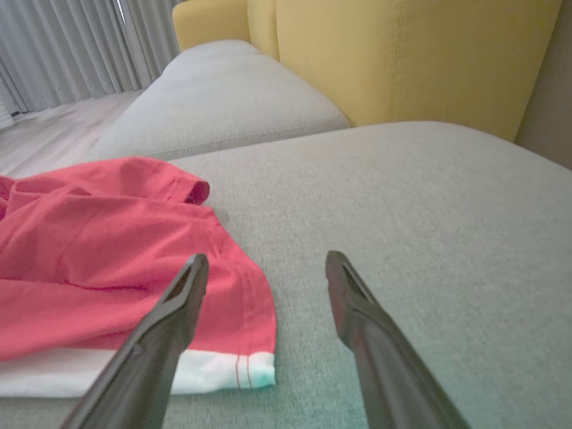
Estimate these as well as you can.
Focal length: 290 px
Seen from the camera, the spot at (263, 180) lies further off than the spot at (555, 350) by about fifteen centimetres.
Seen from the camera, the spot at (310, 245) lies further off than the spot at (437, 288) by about three centimetres.
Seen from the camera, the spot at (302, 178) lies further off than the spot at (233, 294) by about thirteen centimetres.
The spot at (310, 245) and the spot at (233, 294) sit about seven centimetres from each other.
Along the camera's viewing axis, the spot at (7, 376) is fourteen centimetres out.
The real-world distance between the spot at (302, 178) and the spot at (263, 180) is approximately four centimetres.
